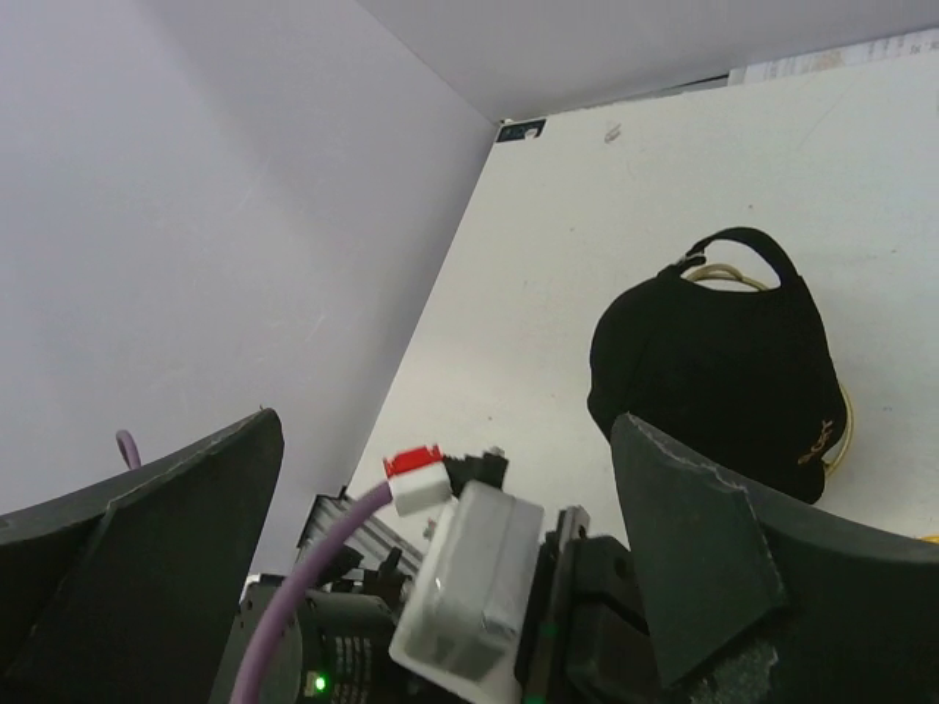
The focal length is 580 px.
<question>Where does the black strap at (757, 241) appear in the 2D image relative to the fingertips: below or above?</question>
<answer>Above.</answer>
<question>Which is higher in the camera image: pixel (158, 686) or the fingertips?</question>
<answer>The fingertips.</answer>
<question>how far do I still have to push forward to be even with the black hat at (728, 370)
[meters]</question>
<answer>About 0.138 m.</answer>
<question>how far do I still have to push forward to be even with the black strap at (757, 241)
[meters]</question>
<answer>About 0.214 m.</answer>
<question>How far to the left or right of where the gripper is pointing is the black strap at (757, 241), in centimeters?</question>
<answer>Right: 19.2 cm.</answer>
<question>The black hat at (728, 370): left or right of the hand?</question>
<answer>Right.</answer>
